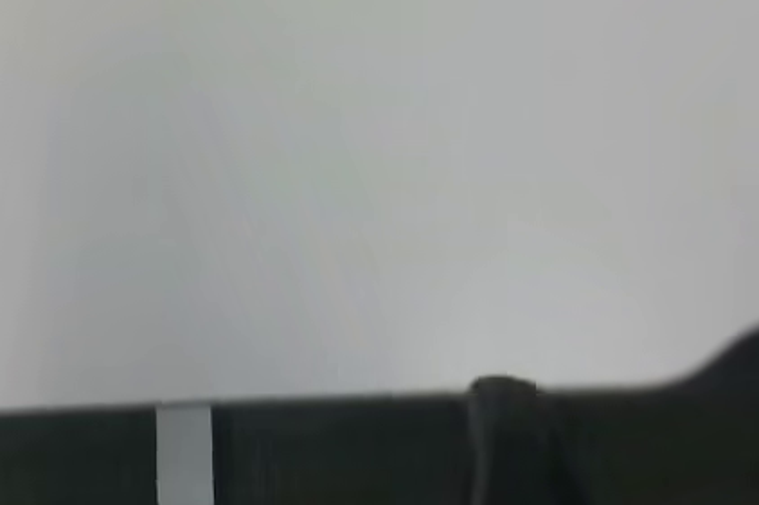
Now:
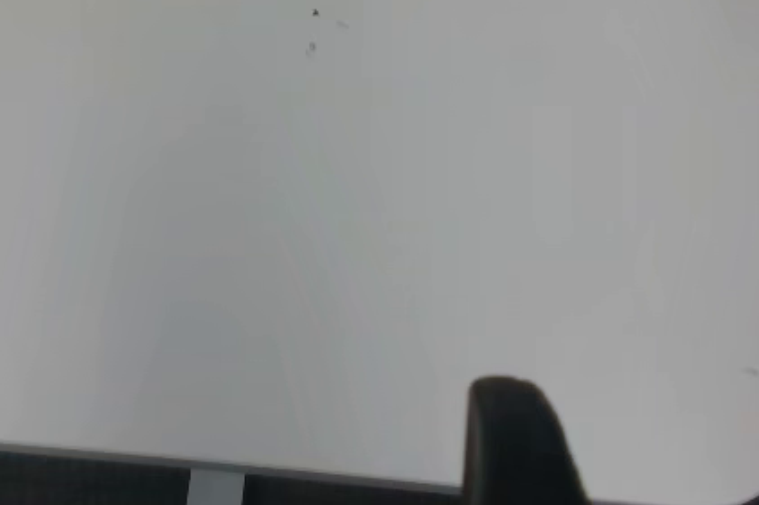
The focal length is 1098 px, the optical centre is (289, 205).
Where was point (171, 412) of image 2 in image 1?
[114, 369]
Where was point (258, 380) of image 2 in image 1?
[198, 324]
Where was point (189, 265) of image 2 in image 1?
[112, 214]
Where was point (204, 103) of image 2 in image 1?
[103, 37]
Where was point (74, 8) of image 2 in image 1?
out of view
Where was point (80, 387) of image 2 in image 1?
[16, 356]
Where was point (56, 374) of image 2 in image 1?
out of view
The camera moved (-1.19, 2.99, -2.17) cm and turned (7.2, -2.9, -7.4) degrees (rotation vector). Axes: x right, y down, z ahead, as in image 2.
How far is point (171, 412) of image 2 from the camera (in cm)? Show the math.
Same point in image 1: (114, 369)
Lens distortion: small
With the camera's turn undone = (114, 369) rotated by (-7.2, 2.9, 7.4) degrees = (138, 490)
Disparity in y = 490 − 412 = 78 px
Pixels from centre = 490 − 205 = 285 px
Depth = (focal length × move down − pixels from centre × move ahead) / disparity = (1098 × 2.99 − 285 × (-2.17)) / 78 = (3283.02 − (-618.45)) / 78 = 3901.47 / 78 = 50.0 cm
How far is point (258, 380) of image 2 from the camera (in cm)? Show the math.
Same point in image 1: (198, 324)
Lens distortion: small
With the camera's turn undone = (198, 324) rotated by (-7.2, 2.9, 7.4) degrees = (229, 456)
Disparity in y = 456 − 380 = 76 px
Pixels from centre = 456 − 205 = 251 px
Depth = (focal length × move down − pixels from centre × move ahead) / disparity = (1098 × 2.99 − 251 × (-2.17)) / 76 = (3283.02 − (-544.67)) / 76 = 3827.69 / 76 = 50.4 cm
